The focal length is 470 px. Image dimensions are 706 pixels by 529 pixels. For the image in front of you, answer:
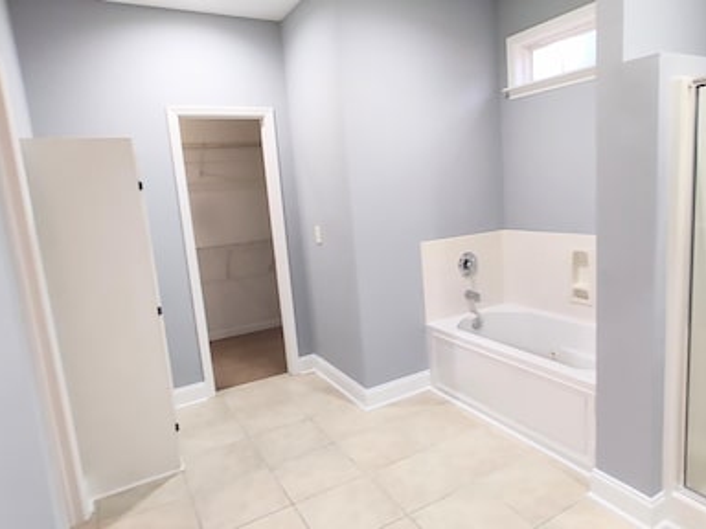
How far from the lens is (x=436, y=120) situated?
3.15 metres

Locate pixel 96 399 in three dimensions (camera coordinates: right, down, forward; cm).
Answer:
(-124, 66, 247)

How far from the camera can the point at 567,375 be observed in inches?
89.0

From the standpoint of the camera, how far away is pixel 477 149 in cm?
333

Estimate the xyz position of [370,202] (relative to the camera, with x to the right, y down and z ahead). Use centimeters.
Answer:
(13, -39, 303)

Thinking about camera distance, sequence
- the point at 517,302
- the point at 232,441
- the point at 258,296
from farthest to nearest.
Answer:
1. the point at 258,296
2. the point at 517,302
3. the point at 232,441

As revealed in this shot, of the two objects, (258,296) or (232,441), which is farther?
(258,296)

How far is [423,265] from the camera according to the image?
10.7 ft

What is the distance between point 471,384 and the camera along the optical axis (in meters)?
2.96

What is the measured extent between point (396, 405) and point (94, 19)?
308 cm

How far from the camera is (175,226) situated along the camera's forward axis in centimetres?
343

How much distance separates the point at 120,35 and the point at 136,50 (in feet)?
0.37

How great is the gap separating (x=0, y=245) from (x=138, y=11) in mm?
2250

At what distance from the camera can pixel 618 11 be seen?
168 centimetres

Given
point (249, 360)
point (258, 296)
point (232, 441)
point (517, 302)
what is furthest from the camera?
point (258, 296)

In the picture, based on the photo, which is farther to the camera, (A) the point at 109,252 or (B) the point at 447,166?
(B) the point at 447,166

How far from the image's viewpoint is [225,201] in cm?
501

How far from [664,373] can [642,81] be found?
45.1 inches

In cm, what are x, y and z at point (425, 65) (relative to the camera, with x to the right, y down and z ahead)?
(49, -131, 307)

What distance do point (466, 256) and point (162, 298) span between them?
2.15 meters

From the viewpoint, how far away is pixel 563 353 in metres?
3.08

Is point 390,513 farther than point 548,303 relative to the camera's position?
No

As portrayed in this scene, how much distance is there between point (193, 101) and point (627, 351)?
307cm
